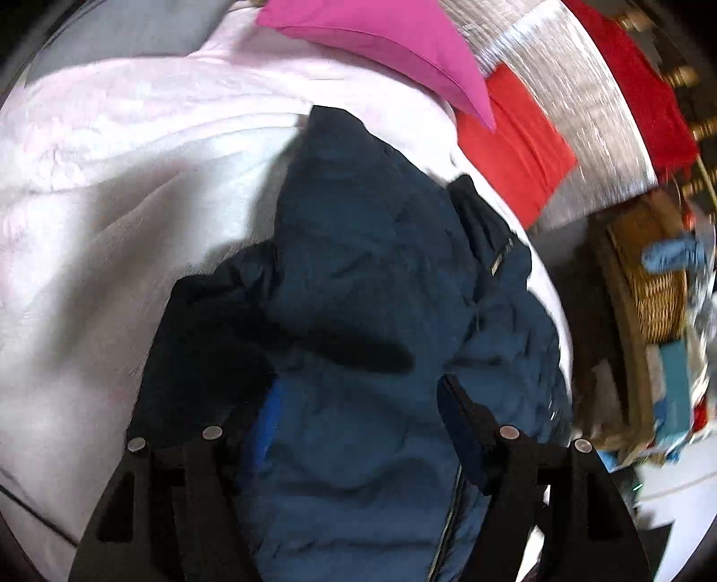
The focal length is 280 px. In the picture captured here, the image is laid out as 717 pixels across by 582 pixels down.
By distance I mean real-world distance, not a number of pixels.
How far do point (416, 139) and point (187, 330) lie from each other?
1.249 feet

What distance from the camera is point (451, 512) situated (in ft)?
0.56

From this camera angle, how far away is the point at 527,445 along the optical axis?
0.06 m

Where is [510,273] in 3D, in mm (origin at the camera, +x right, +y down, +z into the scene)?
(185, -41, 294)

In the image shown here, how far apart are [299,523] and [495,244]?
0.30 meters

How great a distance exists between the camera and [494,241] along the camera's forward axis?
0.881 feet

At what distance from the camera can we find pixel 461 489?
186 mm

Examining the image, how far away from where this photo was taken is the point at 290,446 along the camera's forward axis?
117 mm

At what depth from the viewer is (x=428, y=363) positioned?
151 mm

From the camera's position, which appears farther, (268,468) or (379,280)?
(379,280)

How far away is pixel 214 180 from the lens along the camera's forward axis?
5.49 inches

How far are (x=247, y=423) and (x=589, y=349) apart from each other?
1.08 metres

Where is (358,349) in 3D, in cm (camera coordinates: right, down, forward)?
(0.1, 2.2, 13.9)

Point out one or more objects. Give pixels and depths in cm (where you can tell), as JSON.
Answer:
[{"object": "pale pink textured blanket", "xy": [112, 170]}, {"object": "dark navy padded jacket", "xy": [381, 287], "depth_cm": 14.6}]

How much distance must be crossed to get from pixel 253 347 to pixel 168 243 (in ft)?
0.24

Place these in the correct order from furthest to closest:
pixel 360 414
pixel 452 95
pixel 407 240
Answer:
pixel 452 95 > pixel 407 240 > pixel 360 414

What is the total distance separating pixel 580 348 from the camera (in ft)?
2.46
